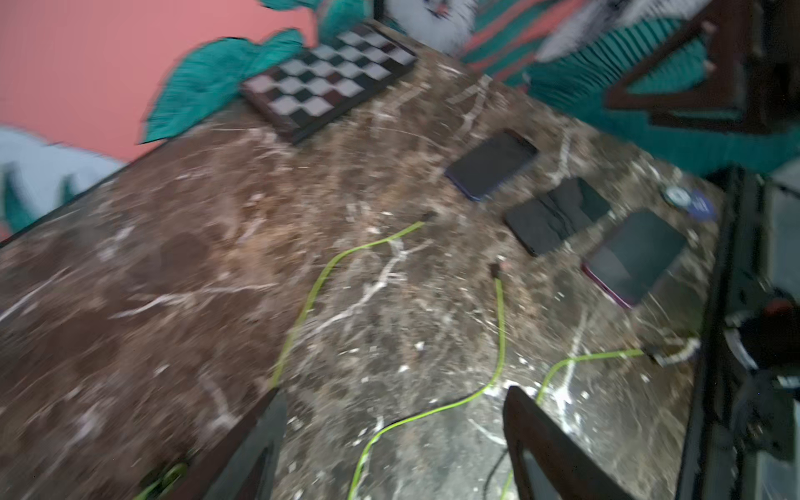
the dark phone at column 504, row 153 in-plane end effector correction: Right 17.2 centimeters, up 0.6 centimeters.
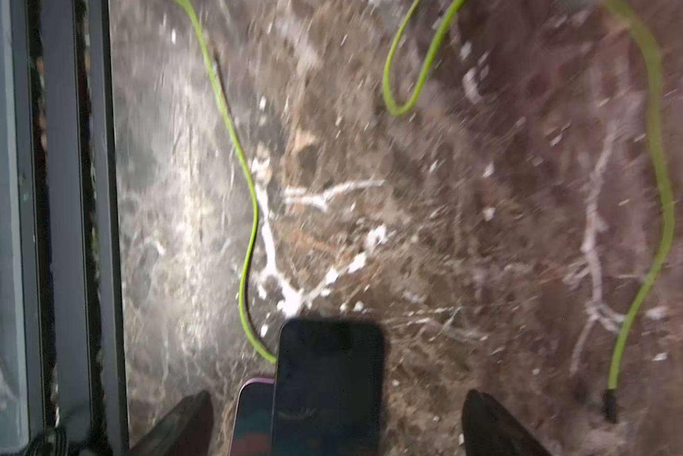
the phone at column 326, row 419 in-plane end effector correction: Left 0.6 centimeters, down 11.7 centimeters.
